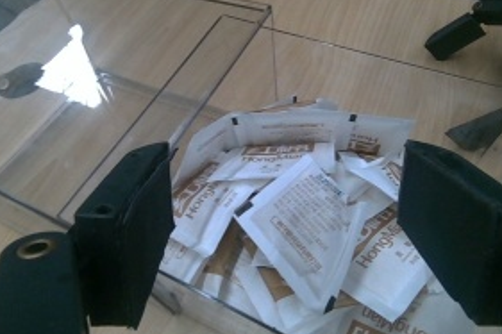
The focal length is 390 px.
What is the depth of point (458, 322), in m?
0.157
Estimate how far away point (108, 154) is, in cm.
29.9
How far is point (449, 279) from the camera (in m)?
0.081
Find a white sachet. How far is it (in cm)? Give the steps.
Location: (301, 225)
Opposite edges: (275, 265), (346, 206)
Apparent size = √((346 - 275)² + (265 - 206)²) = 92 px
True size ≈ 4.2 cm
Distance from the camera = focal length × true size / apparent size = 390 × 4.2 / 92 = 17.8 cm
